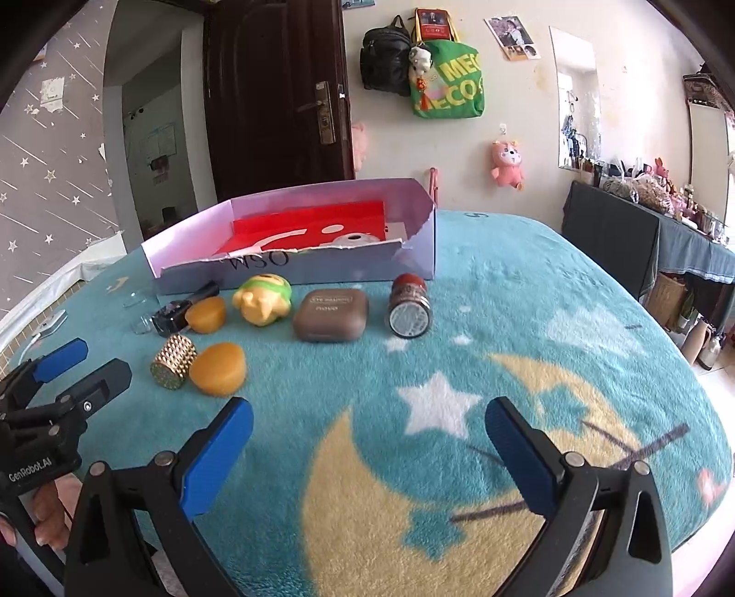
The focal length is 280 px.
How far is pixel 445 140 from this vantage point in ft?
3.578

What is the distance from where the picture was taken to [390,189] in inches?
15.61

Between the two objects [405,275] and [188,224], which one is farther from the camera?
[188,224]

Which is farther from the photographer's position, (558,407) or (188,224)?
(188,224)

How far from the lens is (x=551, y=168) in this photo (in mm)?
1065

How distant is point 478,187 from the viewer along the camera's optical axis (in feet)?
3.917

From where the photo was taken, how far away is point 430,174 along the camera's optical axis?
117.4 centimetres

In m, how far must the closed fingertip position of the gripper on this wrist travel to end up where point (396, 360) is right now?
0.041

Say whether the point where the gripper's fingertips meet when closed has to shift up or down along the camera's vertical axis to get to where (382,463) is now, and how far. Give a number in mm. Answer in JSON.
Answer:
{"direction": "down", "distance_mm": 26}

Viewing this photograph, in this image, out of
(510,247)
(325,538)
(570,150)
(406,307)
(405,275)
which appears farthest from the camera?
(570,150)

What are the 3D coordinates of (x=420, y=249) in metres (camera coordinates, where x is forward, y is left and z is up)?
(0.227, -0.043, 0.057)

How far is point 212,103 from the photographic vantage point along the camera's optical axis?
3.126 ft

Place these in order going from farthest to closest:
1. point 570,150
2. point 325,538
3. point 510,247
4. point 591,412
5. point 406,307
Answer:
point 570,150
point 510,247
point 406,307
point 591,412
point 325,538

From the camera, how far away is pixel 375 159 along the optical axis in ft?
3.885

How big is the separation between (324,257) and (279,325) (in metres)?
0.068

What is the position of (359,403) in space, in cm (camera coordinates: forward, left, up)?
(14.0, 0.5, -4.4)

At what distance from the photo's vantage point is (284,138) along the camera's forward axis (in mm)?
943

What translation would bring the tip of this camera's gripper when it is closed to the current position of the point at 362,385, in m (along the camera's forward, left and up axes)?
(0.021, 0.004, 0.000)

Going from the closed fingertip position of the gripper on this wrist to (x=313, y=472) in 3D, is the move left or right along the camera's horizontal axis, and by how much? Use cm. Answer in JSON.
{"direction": "left", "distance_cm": 2.5}

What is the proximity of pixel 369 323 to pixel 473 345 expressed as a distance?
0.073m

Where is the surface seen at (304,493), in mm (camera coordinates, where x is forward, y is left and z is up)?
(99, 27, -73)

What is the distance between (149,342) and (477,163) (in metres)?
1.403

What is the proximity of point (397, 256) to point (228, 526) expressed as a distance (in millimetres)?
217

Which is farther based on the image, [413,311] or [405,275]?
[405,275]

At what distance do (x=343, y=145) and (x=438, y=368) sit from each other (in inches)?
39.71

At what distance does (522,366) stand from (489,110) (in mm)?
1382

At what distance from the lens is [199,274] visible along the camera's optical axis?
245mm
